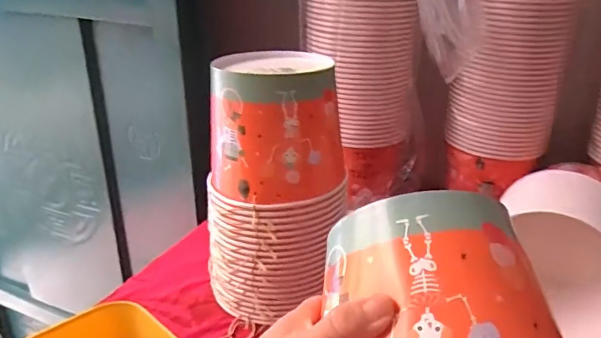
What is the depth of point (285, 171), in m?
0.48
